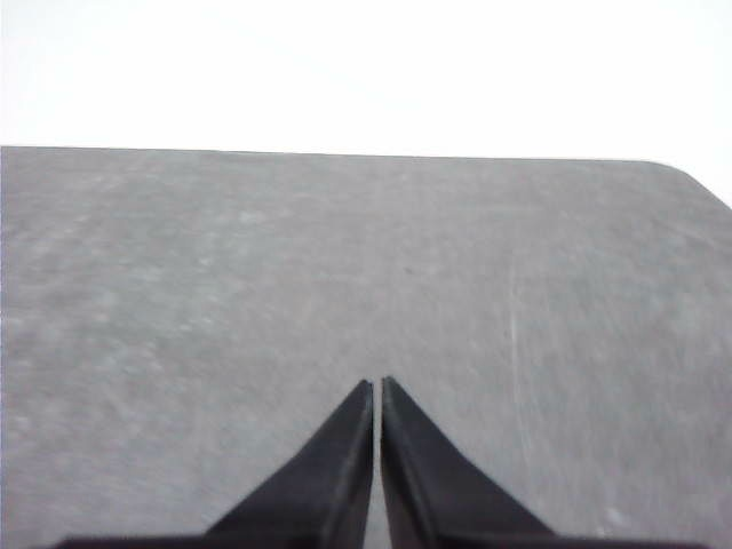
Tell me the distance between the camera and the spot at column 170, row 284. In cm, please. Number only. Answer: 44.3
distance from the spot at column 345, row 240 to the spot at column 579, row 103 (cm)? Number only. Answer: 38.1
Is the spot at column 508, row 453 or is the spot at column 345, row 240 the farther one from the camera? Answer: spot at column 345, row 240
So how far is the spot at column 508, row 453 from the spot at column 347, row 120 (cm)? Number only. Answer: 50.2
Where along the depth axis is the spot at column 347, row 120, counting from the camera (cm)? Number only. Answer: 68.6
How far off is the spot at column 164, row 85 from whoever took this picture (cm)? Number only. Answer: 66.3
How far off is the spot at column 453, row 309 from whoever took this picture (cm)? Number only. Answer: 42.3
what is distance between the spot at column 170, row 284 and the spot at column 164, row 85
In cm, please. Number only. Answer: 34.6
